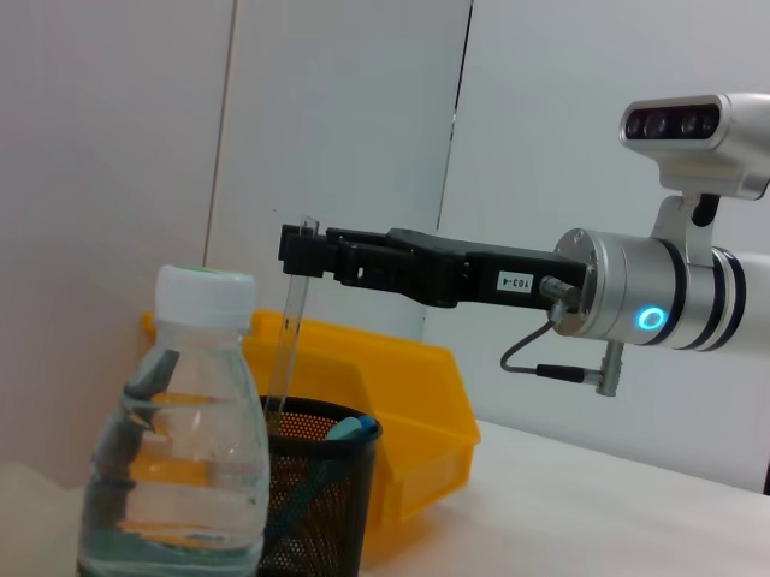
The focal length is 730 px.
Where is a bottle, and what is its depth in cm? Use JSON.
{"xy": [175, 507], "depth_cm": 22.7}
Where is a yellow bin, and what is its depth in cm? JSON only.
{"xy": [402, 381], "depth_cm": 56.7}
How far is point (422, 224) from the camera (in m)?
0.882
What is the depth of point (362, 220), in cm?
76.1
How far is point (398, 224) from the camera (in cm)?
82.9
